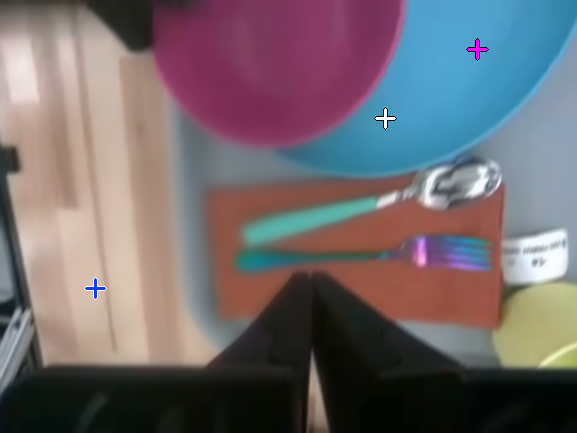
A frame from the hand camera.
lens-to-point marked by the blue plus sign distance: 393 mm
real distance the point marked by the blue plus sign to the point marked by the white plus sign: 323 mm
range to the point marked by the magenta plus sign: 269 mm
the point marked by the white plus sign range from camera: 290 mm
